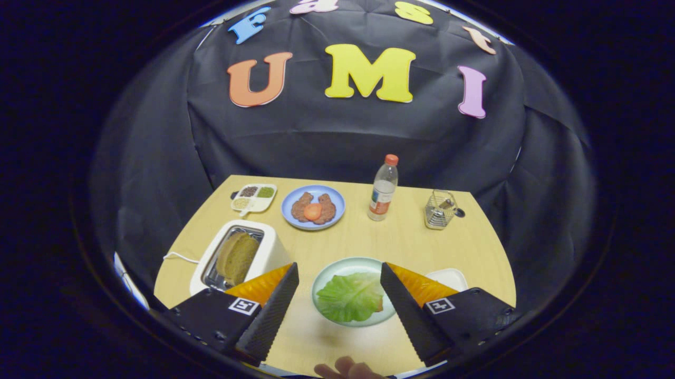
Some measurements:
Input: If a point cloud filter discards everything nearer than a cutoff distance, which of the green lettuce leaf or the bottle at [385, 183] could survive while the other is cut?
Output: the bottle
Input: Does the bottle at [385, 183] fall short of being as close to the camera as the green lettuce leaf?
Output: yes
